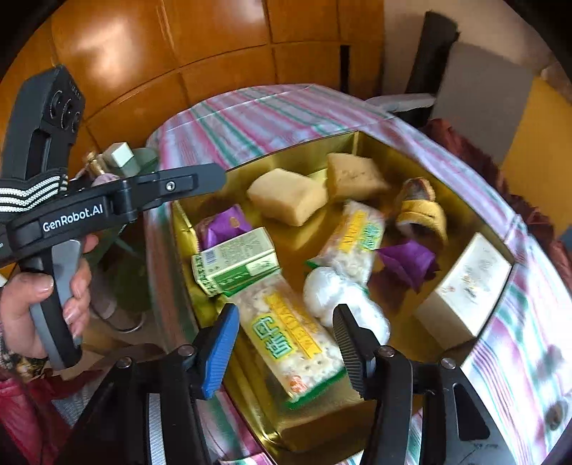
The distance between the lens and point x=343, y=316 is 101 mm.
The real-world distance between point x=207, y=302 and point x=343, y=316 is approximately 121 mm.
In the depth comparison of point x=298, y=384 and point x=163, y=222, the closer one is point x=298, y=384.
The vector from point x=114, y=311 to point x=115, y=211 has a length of 969 mm.
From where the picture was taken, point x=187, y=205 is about 229 mm away.
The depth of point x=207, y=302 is 176 mm.
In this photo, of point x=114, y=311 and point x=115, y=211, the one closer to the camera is point x=115, y=211.
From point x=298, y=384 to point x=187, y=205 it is 211 mm.
